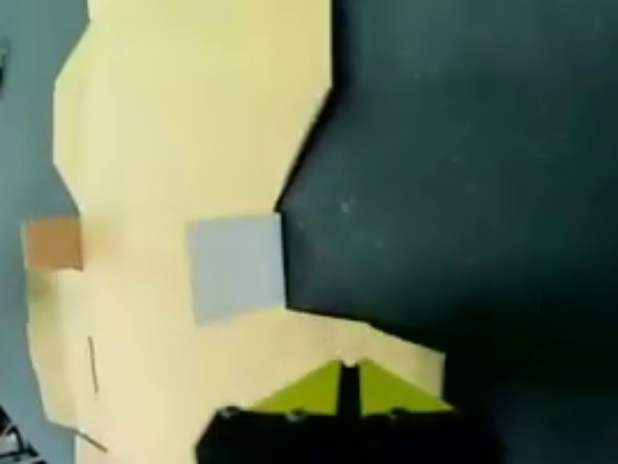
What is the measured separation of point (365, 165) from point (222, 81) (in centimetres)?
8.5

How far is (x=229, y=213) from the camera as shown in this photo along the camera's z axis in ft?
0.675

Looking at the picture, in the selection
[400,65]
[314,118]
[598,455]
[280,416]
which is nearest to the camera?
[280,416]

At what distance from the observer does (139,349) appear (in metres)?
0.266

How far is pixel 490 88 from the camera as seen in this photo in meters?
0.132

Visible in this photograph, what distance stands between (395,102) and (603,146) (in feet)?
0.226

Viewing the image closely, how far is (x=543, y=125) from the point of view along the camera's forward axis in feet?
0.403

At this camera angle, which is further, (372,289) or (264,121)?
(264,121)

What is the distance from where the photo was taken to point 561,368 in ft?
0.401

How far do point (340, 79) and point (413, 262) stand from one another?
0.070 m

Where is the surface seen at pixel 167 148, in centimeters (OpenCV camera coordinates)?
(-7.2, -4.1, 23.6)

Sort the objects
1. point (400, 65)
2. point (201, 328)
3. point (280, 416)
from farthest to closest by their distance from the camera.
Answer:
point (201, 328) → point (400, 65) → point (280, 416)

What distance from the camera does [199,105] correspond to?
0.217 metres

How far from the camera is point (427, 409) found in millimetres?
85

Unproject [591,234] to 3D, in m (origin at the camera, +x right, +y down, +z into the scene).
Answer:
(0.077, 0.002, 0.116)

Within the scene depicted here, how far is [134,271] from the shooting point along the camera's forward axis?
10.34 inches

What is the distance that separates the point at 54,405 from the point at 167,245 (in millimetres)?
229

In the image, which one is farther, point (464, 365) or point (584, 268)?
point (464, 365)

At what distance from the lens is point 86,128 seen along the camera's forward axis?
11.87 inches

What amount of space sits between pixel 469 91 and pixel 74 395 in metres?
0.362

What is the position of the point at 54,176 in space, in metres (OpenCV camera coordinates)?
(-0.207, -0.039, 0.350)

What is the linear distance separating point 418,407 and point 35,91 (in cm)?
44.6

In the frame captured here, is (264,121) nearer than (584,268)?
No
